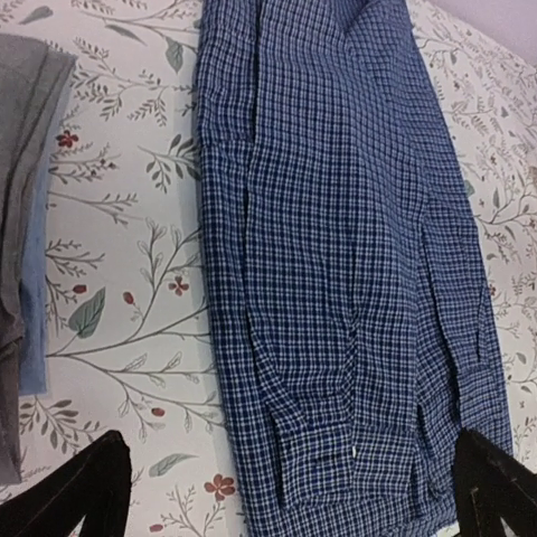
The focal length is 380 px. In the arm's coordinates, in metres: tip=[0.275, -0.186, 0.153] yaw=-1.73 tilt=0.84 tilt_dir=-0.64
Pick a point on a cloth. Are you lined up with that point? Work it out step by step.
Cloth: at (355, 340)
Where the gripper would land if lowered straight down: (186, 405)
Offset right in the image ≈ 0.115 m
Offset up in the image ≈ 0.043 m
Image right, in the arm's axes = (cos(yaw), sin(yaw)) = (cos(-1.73), sin(-1.73)) = (-0.159, -0.987)
Image up, in the arm's axes = (-sin(yaw), cos(yaw)) = (0.987, -0.159)
Move = offset right * image right + offset up * image up = 0.115 * (-0.159, -0.987) + 0.043 * (0.987, -0.159) = (0.024, -0.120) m
Goal = tip + move = (0.275, -0.186) + (0.024, -0.120) = (0.299, -0.306) m
Distance to move = sqrt(0.024^2 + (-0.120)^2) = 0.122 m
Lined up (within 0.02 m)? 0.122 >= 0.02, so no
